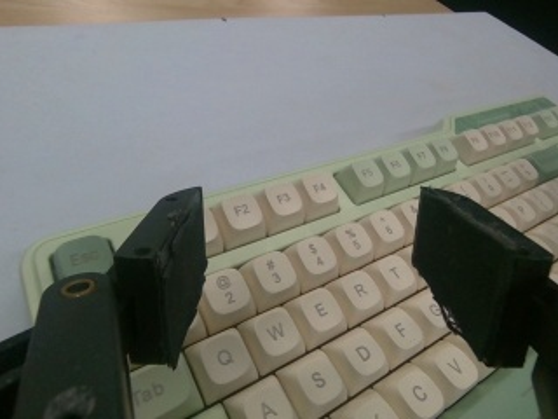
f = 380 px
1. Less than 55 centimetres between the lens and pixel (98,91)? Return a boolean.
true
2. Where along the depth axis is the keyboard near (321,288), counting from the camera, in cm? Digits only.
13.7
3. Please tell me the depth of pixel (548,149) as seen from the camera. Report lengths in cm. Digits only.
23.4
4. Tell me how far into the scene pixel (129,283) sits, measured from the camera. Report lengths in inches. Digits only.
2.7
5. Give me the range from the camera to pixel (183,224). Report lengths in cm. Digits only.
8.2
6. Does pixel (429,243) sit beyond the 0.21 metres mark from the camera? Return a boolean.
false
